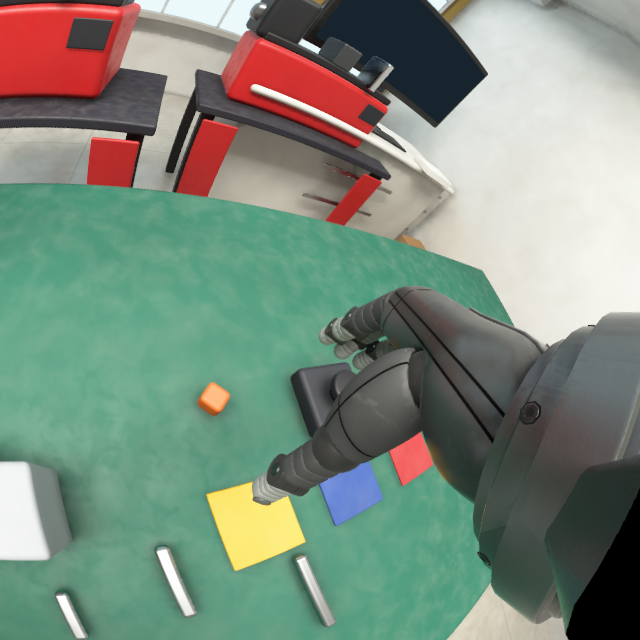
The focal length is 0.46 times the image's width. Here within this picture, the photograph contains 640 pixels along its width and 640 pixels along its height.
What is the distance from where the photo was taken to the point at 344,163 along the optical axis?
5.202 ft

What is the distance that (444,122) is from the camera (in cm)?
233.7

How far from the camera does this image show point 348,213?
1.76 meters

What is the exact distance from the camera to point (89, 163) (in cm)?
62.9

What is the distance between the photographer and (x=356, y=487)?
1.258ft

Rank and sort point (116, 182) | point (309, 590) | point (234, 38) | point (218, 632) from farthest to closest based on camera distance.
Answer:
point (234, 38)
point (116, 182)
point (309, 590)
point (218, 632)

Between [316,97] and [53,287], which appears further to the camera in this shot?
[316,97]

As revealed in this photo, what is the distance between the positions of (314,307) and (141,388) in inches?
12.97

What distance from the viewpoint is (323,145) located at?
1258 mm

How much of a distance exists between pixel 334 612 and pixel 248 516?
19.1 cm

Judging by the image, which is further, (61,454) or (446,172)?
(446,172)

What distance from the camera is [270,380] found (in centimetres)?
41.2

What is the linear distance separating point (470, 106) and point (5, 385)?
11.074 feet

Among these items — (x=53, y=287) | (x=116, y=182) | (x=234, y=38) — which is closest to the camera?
(x=53, y=287)

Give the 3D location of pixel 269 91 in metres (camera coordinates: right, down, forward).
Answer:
(-0.219, -0.991, 1.010)

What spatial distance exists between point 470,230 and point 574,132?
1342 mm

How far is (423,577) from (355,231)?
32.18 inches

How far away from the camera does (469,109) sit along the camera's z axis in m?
2.10

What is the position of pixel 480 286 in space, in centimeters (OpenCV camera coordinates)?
(75.4, -15.7, 125.0)

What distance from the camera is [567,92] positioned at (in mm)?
1321

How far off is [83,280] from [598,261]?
2.61m

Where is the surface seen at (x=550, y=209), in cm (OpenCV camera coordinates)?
(178.6, -85.6, 170.2)
